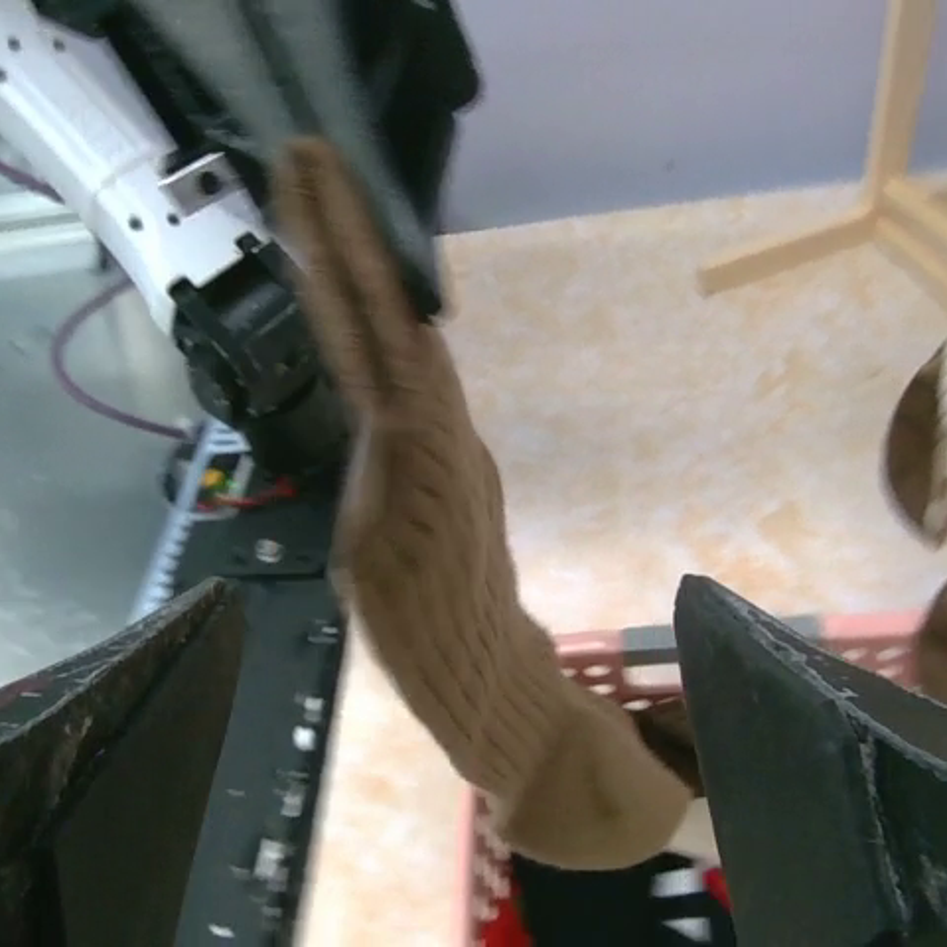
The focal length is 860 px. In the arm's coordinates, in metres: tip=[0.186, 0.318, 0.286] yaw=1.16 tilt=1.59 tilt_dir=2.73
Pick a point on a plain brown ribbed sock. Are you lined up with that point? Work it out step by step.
Plain brown ribbed sock: pixel (541, 744)
Where the gripper would land if lowered vertically: (459, 597)
Gap right in the image ≈ 0.007 m
Gap up in the image ≈ 0.001 m
Image right, in the arm's axes = (cos(yaw), sin(yaw)) = (cos(1.16), sin(1.16)) = (0.399, 0.917)
Image up, in the arm's axes = (-sin(yaw), cos(yaw)) = (-0.917, 0.399)
Move = gap right × image right + gap up × image up = 0.007 × (0.399, 0.917) + 0.001 × (-0.917, 0.399) = (0.002, 0.007) m
Target = tip + move = (0.186, 0.318) + (0.002, 0.007) = (0.188, 0.325) m
Length of the move = √(0.002² + 0.007²) = 0.007 m
Lined up (within 0.02 m)? 0.007 < 0.02, so yes
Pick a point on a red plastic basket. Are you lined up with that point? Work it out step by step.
Red plastic basket: pixel (612, 659)
Where the gripper would land if lowered vertically: (459, 597)
Gap right in the image ≈ 0.025 m
Gap up in the image ≈ 0.095 m (measured parallel to the ground, though from here the point appears below the landing spot)
Image right, in the arm's axes = (cos(yaw), sin(yaw)) = (cos(1.16), sin(1.16)) = (0.399, 0.917)
Image up, in the arm's axes = (-sin(yaw), cos(yaw)) = (-0.917, 0.399)
Move = gap right × image right + gap up × image up = 0.025 × (0.399, 0.917) + 0.095 × (-0.917, 0.399) = (-0.077, 0.061) m
Target = tip + move = (0.186, 0.318) + (-0.077, 0.061) = (0.109, 0.379) m
Length of the move = √((-0.077)² + 0.061²) = 0.098 m
Lined up (within 0.02 m)? 0.098 ≥ 0.02, so no
